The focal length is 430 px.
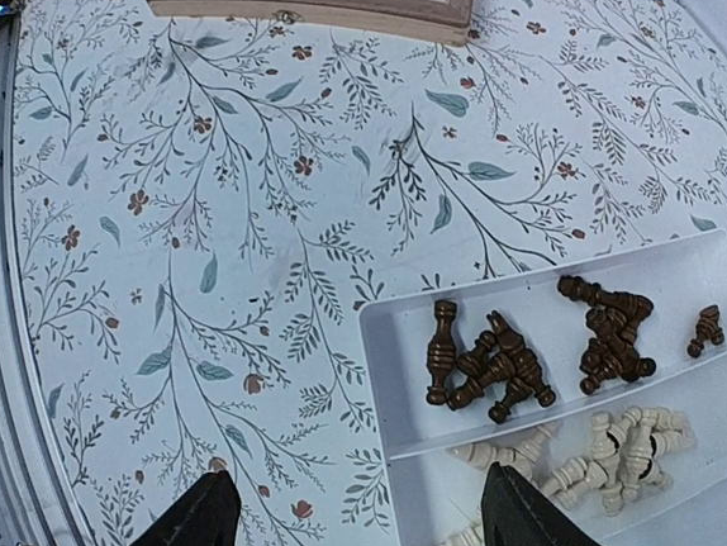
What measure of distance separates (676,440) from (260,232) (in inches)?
11.91

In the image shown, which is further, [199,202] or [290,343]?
[199,202]

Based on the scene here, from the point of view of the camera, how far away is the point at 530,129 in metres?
0.284

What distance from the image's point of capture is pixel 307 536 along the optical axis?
0.221 meters

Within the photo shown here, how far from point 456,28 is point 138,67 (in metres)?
0.266

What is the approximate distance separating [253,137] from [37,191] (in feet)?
0.641

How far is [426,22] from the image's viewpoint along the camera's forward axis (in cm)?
28.6

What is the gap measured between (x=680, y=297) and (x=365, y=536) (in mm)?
262

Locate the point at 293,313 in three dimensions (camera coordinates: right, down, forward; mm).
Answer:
(-42, 24, 255)

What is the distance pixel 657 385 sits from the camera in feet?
0.768

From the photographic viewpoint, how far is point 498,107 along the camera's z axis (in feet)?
0.947

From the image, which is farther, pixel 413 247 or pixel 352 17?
pixel 352 17

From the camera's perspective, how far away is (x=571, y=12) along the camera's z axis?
31.7 cm

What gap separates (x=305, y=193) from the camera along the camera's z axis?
27.4cm

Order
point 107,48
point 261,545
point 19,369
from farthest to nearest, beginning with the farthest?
1. point 107,48
2. point 19,369
3. point 261,545

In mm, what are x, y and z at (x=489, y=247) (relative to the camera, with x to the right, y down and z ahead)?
(79, -16, 262)

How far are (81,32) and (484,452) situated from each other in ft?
1.668

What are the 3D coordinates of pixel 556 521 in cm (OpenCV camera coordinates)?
(3.6, 4.6, 6.6)

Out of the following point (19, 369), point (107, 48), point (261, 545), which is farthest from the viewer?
point (107, 48)

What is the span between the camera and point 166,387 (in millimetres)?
244

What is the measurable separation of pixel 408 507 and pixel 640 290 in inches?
8.03

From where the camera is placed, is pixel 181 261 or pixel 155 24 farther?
pixel 155 24

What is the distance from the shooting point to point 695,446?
222mm
